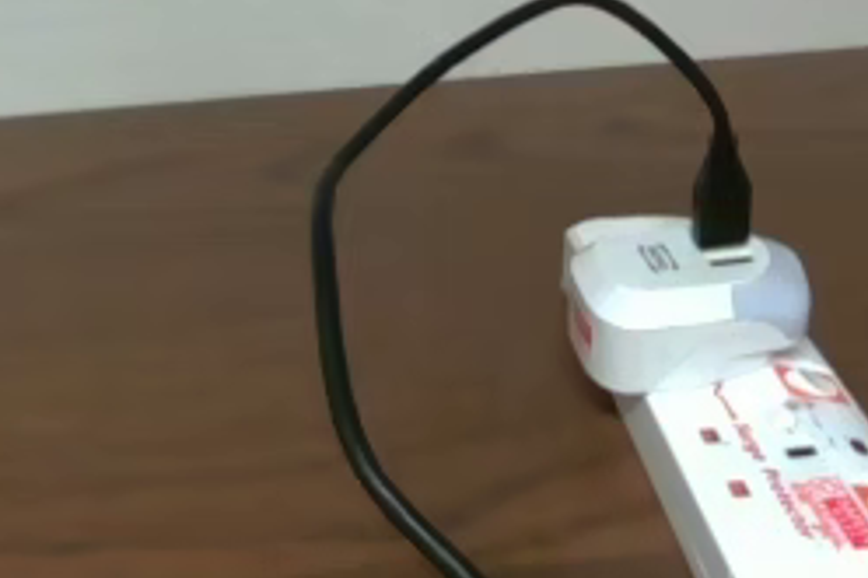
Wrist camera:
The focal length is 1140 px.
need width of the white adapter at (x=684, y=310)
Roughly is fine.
7 cm or so.
